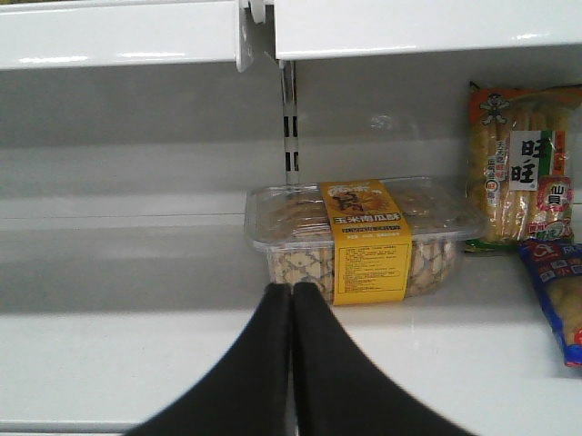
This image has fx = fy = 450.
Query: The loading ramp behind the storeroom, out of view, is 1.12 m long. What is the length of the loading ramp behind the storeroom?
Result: The loading ramp is 1.12 m long.
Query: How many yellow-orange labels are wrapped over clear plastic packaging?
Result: There is one.
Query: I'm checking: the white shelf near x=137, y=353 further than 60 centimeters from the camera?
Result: no
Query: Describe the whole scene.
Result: A white shelving unit holds packaged goods, with a clear plastic container of small light-brown pieces near the middle. Colourful packaging stands and lies at the right, while the left side of the shelf is empty. A dark pointed shape reaches in from the bottom of the view.
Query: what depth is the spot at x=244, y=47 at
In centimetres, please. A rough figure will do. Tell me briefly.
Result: The depth of the spot at x=244, y=47 is 22 centimeters.
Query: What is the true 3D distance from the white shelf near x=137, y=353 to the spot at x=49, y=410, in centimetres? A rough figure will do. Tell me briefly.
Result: The white shelf near x=137, y=353 and the spot at x=49, y=410 are 8 centimeters apart.
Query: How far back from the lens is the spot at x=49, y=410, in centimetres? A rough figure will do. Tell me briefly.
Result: Along the camera's viewing axis, the spot at x=49, y=410 is 37 centimeters out.
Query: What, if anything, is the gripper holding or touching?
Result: The gripper isn't holding or touching anything.
